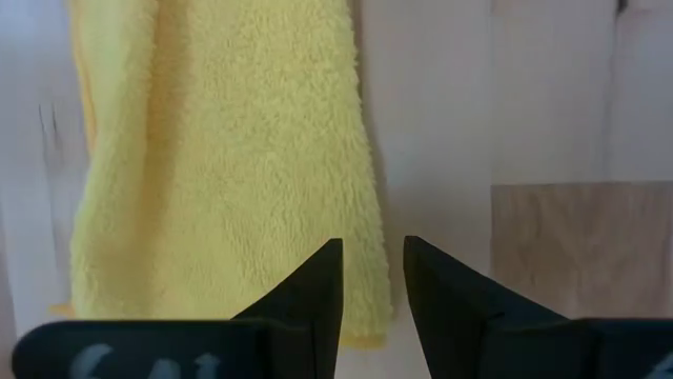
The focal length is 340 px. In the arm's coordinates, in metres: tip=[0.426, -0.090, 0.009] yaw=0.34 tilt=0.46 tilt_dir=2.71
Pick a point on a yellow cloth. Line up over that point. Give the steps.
Yellow cloth: pixel (232, 175)
Going straight down, the gripper lands at: (379, 245)
Offset right in the picture ≈ -0.060 m
Offset up in the picture ≈ 0.026 m
Picture right, in the arm's axes = (cos(yaw), sin(yaw)) = (cos(0.34), sin(0.34)) = (0.943, 0.333)
Picture up, in the arm's axes = (-sin(yaw), cos(yaw)) = (-0.333, 0.943)
Move = offset right × picture right + offset up × picture up = -0.060 × (0.943, 0.333) + 0.026 × (-0.333, 0.943) = (-0.065, 0.005) m
New position = tip + move = (0.426, -0.090) + (-0.065, 0.005) = (0.361, -0.085) m
Length of the move = √((-0.065)² + 0.005²) = 0.065 m
Lined up to begin with (within 0.02 m)? 0.065 ≥ 0.02, so no
